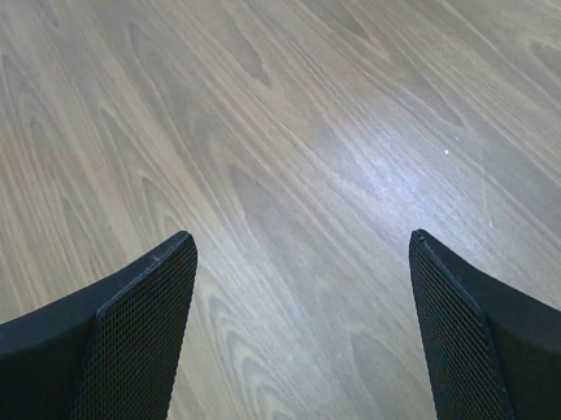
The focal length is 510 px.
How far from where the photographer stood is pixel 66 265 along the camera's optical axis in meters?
0.44

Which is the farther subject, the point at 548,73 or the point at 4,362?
the point at 548,73

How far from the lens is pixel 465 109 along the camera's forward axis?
32.6cm

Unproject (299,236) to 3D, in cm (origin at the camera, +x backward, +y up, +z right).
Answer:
(-35.2, -1.8, 1.3)

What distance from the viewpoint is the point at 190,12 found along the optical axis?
0.47m

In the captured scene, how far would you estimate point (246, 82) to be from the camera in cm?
41.6

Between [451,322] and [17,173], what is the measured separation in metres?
0.50

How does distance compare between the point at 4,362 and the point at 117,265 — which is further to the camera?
the point at 117,265

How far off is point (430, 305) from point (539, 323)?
44 millimetres

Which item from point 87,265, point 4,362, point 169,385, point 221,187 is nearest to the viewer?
point 4,362

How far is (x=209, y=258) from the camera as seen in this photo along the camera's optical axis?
37.9 cm

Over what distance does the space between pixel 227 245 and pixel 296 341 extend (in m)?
0.09

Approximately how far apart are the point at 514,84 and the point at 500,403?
0.29 metres

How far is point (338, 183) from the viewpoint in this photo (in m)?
0.35

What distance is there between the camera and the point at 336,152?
35.9 cm

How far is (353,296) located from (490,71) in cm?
17.4

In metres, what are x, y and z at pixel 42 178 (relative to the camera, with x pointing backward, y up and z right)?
(-0.488, 0.030, -0.220)

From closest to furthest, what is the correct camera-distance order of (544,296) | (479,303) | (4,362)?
(4,362), (479,303), (544,296)

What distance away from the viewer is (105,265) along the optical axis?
1.382ft

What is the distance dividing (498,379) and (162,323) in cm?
7.6

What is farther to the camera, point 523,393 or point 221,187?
point 221,187

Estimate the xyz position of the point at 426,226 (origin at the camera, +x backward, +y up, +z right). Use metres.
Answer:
(-0.315, -0.010, 0.092)

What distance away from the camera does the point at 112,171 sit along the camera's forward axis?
1.478ft
